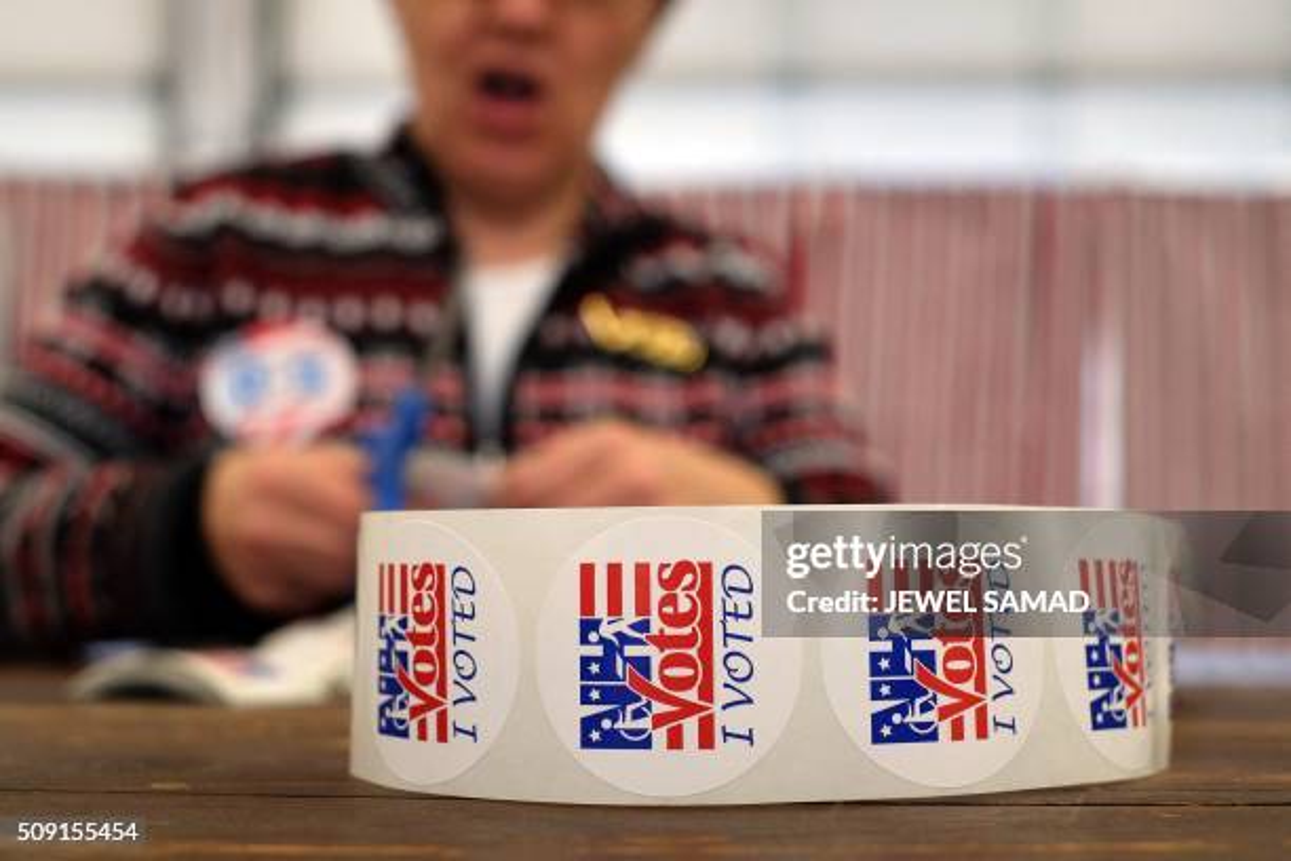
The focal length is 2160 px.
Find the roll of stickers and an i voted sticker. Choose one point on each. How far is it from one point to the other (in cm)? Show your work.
Roll of stickers: at (724, 680), depth ~ 39.6 cm
I voted sticker: at (665, 659), depth ~ 39.6 cm
Gap across the image ~ 1.1 cm
Depth gap = 39.6 - 39.6 = 0.0 cm
Total distance = sqrt(gap across the image**2 + depth gap**2) = sqrt(1.1**2 + 0.0**2) = 1.1 cm
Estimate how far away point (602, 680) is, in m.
0.399
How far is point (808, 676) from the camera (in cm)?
39.7
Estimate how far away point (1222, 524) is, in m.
0.430
